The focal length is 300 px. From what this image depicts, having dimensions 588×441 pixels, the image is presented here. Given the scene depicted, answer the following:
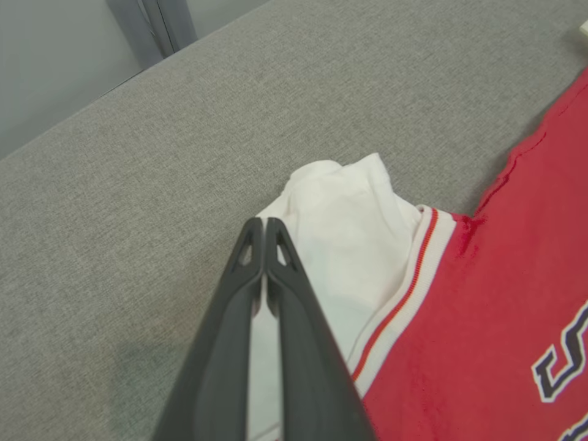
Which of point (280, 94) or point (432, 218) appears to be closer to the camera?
point (432, 218)

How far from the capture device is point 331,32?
0.224 m

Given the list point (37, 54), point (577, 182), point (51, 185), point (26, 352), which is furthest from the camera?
point (37, 54)

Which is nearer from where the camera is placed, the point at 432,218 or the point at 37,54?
the point at 432,218

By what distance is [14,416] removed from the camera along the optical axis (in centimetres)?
13.5

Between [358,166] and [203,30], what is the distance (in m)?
0.511

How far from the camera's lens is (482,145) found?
8.01 inches

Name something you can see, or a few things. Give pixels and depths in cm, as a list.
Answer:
- white sleeve (346, 245): 16.6 cm

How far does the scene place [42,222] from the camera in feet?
0.539

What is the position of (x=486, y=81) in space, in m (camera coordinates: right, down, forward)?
(0.132, -0.096, 0.218)

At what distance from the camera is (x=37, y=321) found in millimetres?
148

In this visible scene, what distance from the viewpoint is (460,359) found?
167 millimetres

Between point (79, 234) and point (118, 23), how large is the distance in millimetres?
411

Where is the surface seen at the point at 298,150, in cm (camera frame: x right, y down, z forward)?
(0.3, -4.4, 18.9)

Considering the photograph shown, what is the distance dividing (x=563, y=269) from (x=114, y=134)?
0.951 ft

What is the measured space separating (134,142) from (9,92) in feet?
1.236

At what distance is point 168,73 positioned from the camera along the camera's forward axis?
0.693 feet

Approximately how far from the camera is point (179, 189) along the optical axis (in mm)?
176
